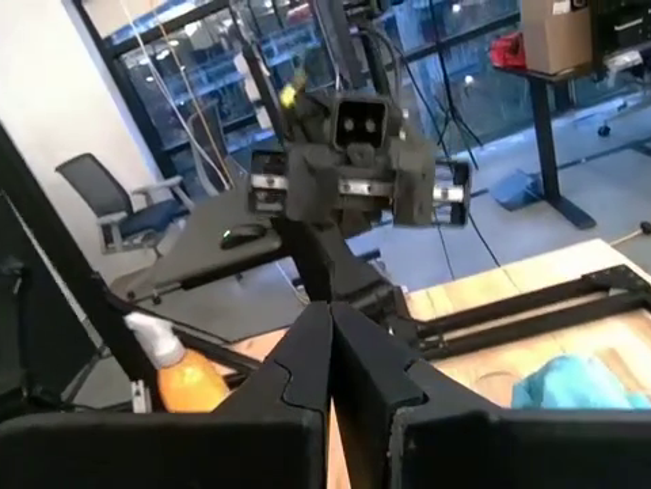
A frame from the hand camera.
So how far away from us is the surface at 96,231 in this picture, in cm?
328.5 centimetres

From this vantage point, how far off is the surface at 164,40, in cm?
333.0 centimetres

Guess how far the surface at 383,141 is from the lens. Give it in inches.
15.2 inches

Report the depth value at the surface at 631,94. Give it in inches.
126.0 inches

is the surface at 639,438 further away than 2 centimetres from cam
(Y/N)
Y

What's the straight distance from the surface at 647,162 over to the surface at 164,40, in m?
3.377 metres

